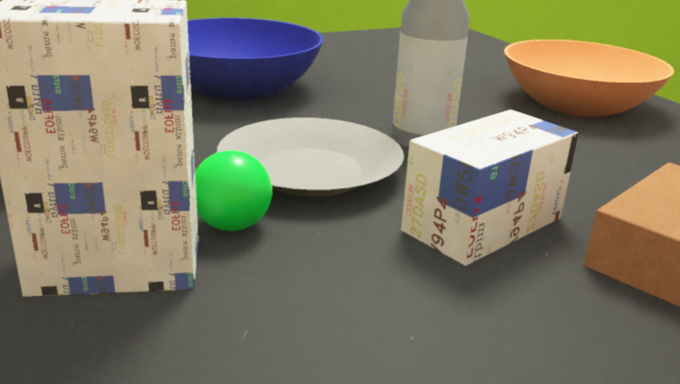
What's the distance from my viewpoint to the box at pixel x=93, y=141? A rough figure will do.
362 mm
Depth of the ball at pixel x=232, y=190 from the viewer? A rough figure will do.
447 mm
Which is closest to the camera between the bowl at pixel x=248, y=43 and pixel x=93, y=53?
pixel x=93, y=53
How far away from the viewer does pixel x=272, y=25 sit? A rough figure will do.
833 mm
